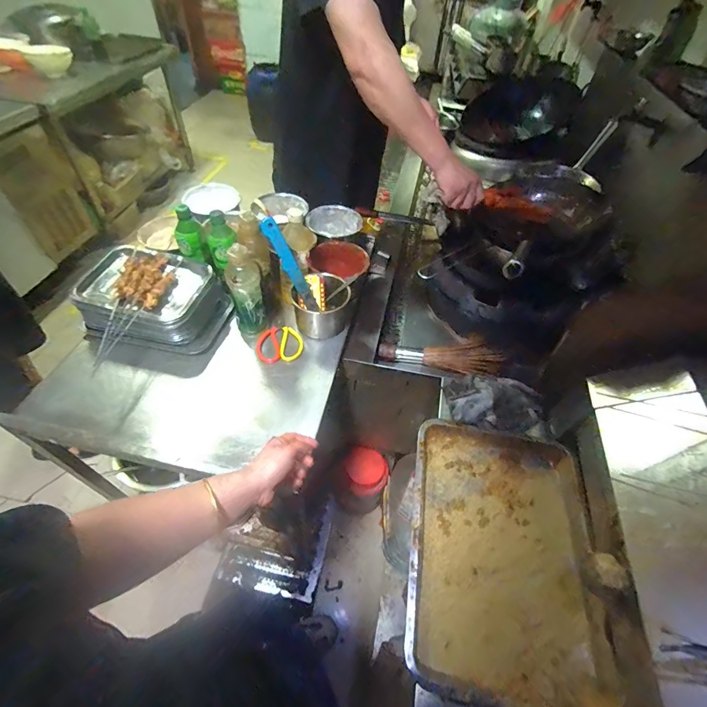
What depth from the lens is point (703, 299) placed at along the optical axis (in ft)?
2.436

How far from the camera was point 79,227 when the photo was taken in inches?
74.51

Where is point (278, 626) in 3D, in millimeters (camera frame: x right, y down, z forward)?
(-223, 811, 1068)

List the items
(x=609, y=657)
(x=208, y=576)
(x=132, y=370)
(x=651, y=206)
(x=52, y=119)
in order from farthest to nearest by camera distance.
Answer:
1. (x=52, y=119)
2. (x=208, y=576)
3. (x=651, y=206)
4. (x=132, y=370)
5. (x=609, y=657)

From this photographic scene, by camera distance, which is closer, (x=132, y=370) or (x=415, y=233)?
(x=132, y=370)

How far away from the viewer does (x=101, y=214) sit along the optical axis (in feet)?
6.441

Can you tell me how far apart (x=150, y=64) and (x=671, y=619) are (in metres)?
2.906

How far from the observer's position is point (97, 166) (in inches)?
71.83

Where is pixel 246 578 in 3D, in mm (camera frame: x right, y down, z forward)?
(-341, 717, 1141)

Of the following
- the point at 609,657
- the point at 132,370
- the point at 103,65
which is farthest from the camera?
the point at 103,65

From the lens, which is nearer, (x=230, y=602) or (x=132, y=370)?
(x=132, y=370)

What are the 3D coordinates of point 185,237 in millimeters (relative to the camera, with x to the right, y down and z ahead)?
(-374, -258, 797)

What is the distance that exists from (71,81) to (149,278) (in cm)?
177.2

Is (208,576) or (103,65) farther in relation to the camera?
(103,65)

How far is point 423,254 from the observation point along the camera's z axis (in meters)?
1.140

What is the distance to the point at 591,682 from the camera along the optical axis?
1.500ft

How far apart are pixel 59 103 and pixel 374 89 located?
1807 millimetres

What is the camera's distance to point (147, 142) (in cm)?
212.7

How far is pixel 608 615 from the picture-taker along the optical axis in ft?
1.620

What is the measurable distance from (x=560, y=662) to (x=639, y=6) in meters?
2.530

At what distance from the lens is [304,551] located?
3.925 feet

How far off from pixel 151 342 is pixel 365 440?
0.632m

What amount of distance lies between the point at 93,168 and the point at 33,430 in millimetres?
1734
